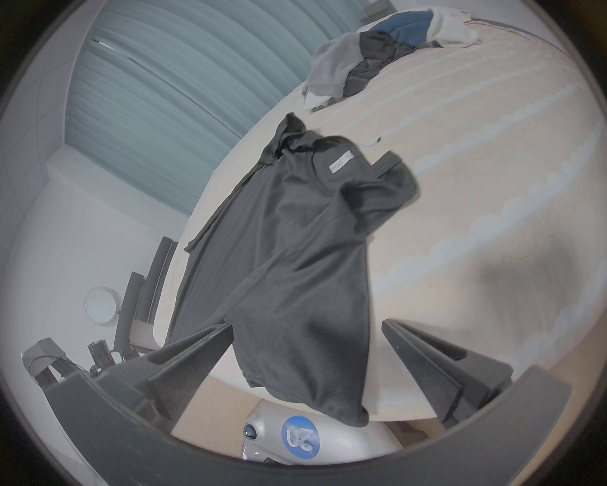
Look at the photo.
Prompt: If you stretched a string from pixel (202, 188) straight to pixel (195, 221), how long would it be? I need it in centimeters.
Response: 155.5 centimeters.

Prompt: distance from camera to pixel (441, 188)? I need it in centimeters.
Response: 9.7 centimeters.

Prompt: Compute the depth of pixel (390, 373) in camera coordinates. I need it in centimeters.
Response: 7.6 centimeters.

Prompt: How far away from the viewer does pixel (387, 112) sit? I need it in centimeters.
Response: 17.1 centimeters.

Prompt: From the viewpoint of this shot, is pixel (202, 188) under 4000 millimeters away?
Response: Yes.

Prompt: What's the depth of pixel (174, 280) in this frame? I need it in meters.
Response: 0.586 meters.

